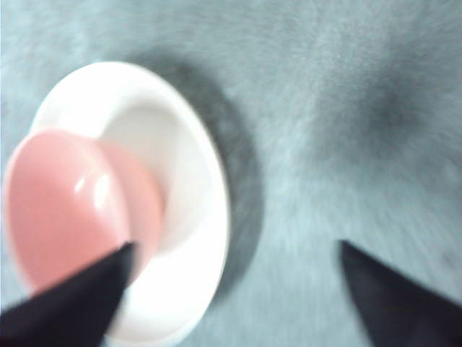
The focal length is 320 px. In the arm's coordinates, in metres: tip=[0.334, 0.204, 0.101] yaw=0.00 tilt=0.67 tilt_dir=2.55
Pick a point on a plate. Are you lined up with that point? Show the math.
Plate: pixel (195, 181)
Going straight down, the gripper lands at: (305, 225)
Error right in the picture ≈ -0.068 m
Error up in the picture ≈ 0.022 m
Picture right, in the arm's axes = (cos(yaw), sin(yaw)) = (cos(0.00), sin(0.00)) = (1.000, 0.000)
Picture up, in the arm's axes = (-sin(yaw), cos(yaw)) = (0.000, 1.000)
Move = error right × picture right + error up × picture up = -0.068 × (1.000, 0.000) + 0.022 × (0.000, 1.000) = (-0.068, 0.022) m
New position = tip + move = (0.334, 0.204) + (-0.068, 0.022) = (0.266, 0.226) m
Length of the move = √((-0.068)² + 0.022²) = 0.071 m
Lined up (within 0.02 m)? 0.071 ≥ 0.02, so no
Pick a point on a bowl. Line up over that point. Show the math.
Bowl: pixel (65, 210)
Going straight down, the gripper lands at: (305, 225)
Error right in the picture ≈ -0.178 m
Error up in the picture ≈ -0.003 m
Picture right, in the arm's axes = (cos(yaw), sin(yaw)) = (cos(0.00), sin(0.00)) = (1.000, 0.000)
Picture up, in the arm's axes = (-sin(yaw), cos(yaw)) = (0.000, 1.000)
Move = error right × picture right + error up × picture up = -0.178 × (1.000, 0.000) + (-0.003) × (0.000, 1.000) = (-0.178, -0.003) m
New position = tip + move = (0.334, 0.204) + (-0.178, -0.003) = (0.156, 0.201) m
Length of the move = √((-0.178)² + (-0.003)²) = 0.178 m
Lined up to begin with (within 0.02 m)? 0.178 ≥ 0.02, so no
